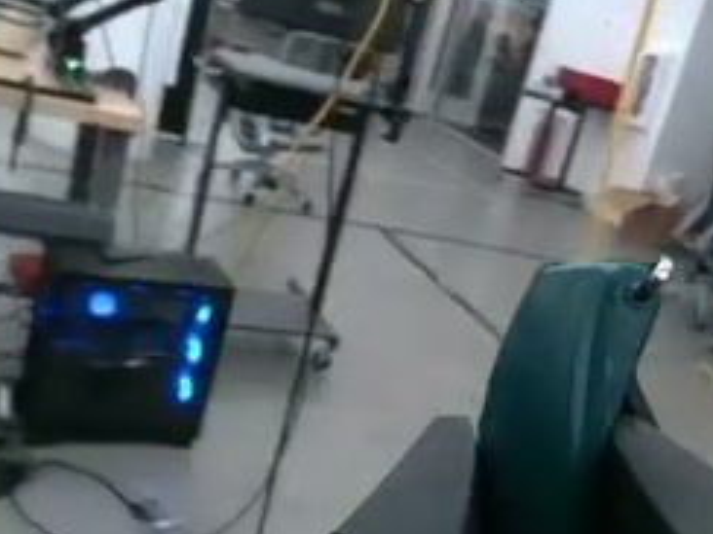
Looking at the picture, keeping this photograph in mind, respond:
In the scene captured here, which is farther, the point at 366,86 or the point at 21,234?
the point at 366,86

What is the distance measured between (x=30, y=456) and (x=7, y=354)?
0.324m

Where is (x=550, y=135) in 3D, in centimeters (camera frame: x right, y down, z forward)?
(136.5, -91.7, 654.6)

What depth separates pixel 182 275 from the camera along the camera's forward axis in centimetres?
254.6

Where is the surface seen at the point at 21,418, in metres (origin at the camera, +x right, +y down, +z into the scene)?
(-0.851, 0.390, 2.489)

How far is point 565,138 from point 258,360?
12.644 ft

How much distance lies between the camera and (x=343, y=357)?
359.6 centimetres

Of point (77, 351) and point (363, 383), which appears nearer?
point (77, 351)

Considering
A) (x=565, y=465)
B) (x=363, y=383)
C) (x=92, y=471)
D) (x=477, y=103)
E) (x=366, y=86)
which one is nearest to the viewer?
(x=565, y=465)

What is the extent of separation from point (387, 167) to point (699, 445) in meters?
3.592

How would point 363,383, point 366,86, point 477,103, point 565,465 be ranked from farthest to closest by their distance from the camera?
point 477,103 → point 363,383 → point 366,86 → point 565,465

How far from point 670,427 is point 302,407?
1700mm

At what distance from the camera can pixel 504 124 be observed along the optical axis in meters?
6.611

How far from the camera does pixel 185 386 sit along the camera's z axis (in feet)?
8.583

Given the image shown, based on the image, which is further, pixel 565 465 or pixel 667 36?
pixel 667 36

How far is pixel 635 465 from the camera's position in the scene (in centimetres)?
8.7

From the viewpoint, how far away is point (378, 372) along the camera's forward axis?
352.9 centimetres

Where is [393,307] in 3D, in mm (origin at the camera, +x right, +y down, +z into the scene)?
(172, 186, 4281)

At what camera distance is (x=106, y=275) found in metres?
2.429

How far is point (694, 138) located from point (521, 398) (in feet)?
20.810

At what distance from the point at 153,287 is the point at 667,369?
117.77 inches

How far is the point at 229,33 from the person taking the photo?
3.092m

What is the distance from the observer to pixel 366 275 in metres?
4.671
